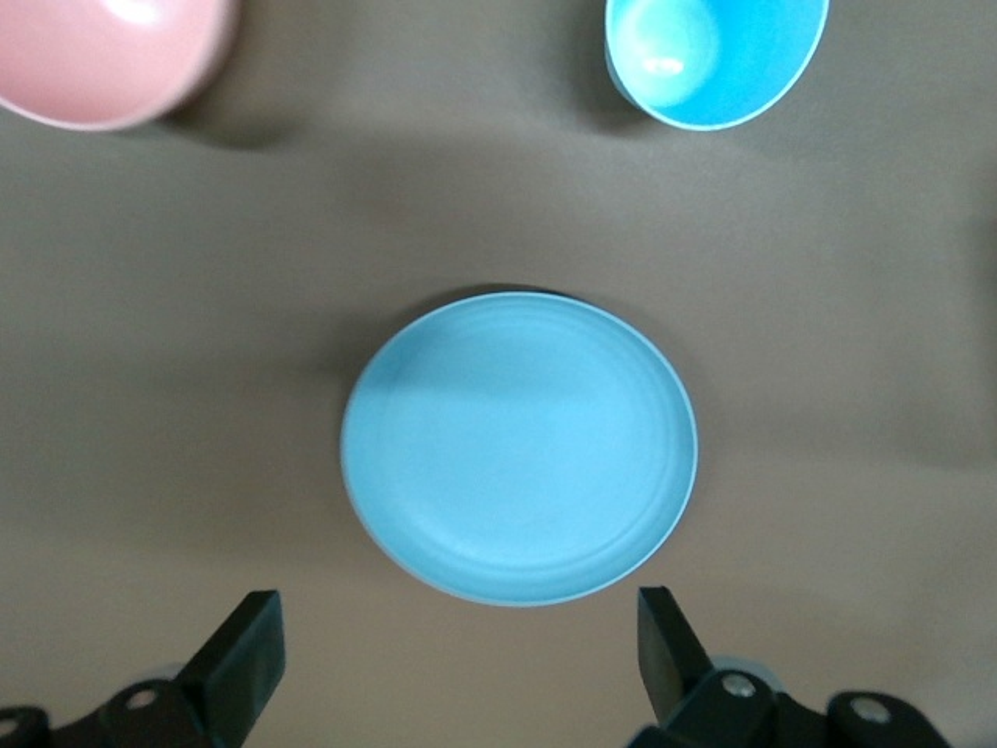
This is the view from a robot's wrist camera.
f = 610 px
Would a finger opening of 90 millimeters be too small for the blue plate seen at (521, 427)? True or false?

true

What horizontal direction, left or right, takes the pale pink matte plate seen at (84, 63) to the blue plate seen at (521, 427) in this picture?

right

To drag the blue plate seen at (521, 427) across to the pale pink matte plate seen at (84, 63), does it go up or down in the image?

up

